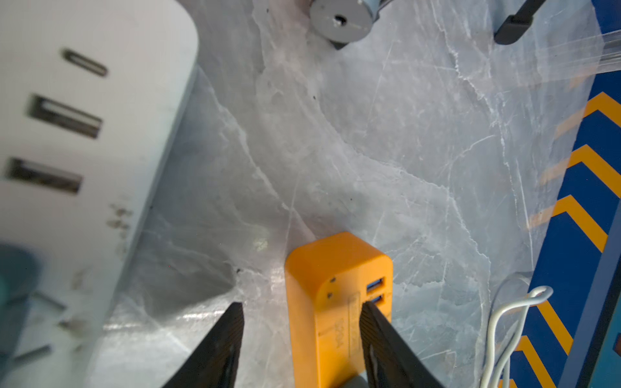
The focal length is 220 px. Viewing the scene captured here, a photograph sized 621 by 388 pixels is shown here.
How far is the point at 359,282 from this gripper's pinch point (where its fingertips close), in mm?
29

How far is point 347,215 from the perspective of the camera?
13.4 cm

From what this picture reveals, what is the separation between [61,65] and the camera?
4.9 cm

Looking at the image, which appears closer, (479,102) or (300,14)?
(300,14)

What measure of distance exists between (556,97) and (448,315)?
0.907ft

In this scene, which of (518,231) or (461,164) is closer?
(461,164)

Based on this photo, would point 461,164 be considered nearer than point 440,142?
No

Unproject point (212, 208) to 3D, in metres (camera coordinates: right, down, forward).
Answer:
(-0.040, 0.007, 0.095)

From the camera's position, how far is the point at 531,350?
0.394 metres

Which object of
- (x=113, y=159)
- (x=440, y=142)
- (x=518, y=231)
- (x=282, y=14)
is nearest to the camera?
(x=113, y=159)

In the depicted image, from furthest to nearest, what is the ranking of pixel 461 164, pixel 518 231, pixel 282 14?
pixel 518 231, pixel 461 164, pixel 282 14

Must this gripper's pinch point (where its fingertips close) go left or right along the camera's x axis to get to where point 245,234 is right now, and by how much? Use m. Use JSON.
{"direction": "left", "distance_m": 0.028}

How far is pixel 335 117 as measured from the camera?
11.7 cm

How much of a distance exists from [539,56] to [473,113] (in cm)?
12.6

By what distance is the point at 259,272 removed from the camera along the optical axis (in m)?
0.112

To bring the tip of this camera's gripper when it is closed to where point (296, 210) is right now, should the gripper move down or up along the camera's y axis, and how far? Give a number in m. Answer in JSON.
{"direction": "up", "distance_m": 0.040}

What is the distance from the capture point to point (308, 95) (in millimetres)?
108

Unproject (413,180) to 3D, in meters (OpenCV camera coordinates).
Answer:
(0.080, -0.007, 0.159)

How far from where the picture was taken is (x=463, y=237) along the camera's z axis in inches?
8.30

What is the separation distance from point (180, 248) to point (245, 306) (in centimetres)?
4.4

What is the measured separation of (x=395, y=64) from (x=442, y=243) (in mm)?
149

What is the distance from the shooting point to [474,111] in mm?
182

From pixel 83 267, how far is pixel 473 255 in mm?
299

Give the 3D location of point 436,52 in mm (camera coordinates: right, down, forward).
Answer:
(90, -88, 146)

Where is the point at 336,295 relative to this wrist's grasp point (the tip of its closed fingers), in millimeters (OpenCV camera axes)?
(14, -7, 1)

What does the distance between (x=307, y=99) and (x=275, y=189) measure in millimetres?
45

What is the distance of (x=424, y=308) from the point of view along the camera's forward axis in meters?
0.199
